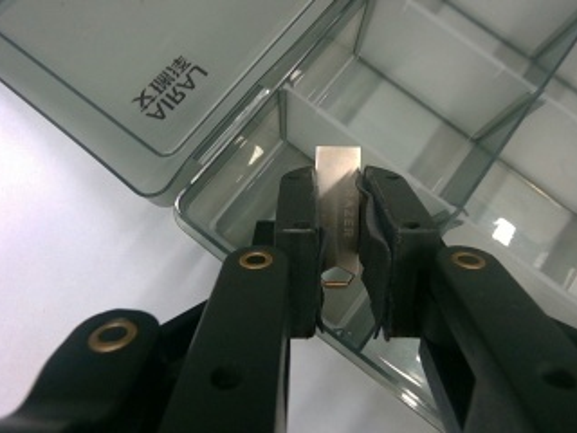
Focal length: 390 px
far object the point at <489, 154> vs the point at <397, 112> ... The point at <397, 112>.
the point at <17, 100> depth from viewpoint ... 6.4 inches.
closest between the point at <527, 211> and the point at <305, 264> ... The point at <305, 264>.
